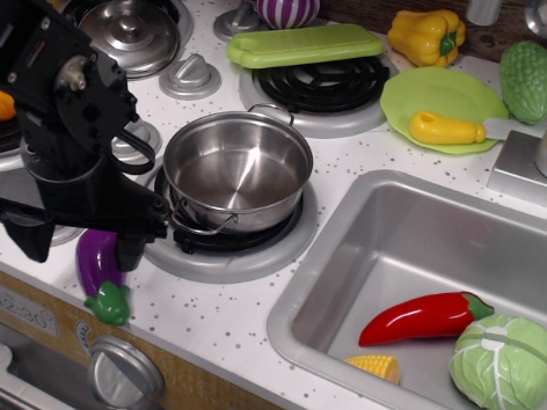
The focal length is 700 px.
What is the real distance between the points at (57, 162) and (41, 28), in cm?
8.9
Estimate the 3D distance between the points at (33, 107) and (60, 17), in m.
0.061
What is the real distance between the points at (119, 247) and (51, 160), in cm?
8.1
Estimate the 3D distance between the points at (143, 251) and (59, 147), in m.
0.103
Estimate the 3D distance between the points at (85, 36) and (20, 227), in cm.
14.7
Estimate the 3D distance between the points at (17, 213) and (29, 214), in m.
0.007
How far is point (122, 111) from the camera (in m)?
0.321
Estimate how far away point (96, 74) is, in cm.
28.4
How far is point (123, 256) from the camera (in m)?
0.403
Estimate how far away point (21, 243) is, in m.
0.405
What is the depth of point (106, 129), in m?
0.317
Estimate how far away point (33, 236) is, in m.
0.398
